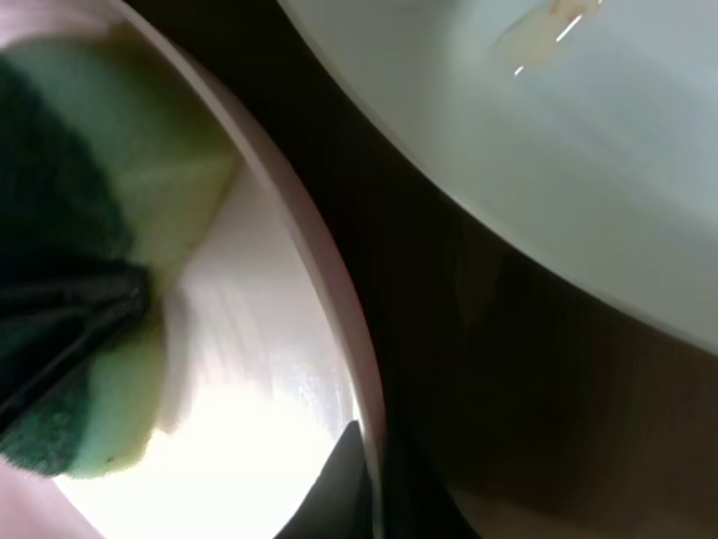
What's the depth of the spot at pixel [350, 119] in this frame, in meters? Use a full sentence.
The spot at pixel [350, 119] lies at roughly 0.086 m from the camera.
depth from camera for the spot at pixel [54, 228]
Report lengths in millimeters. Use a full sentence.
The range from the camera to the spot at pixel [54, 228] is 98 mm.
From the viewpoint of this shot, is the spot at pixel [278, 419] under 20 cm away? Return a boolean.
true
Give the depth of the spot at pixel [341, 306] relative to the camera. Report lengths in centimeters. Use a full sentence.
In this image, the depth of the spot at pixel [341, 306] is roughly 9.0 cm.
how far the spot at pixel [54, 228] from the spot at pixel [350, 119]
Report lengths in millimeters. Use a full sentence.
The estimated distance from the spot at pixel [350, 119] to the spot at pixel [54, 228] is 63 mm.
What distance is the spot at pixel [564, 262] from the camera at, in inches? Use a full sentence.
The distance between the lens and the spot at pixel [564, 262] is 2.9 in.
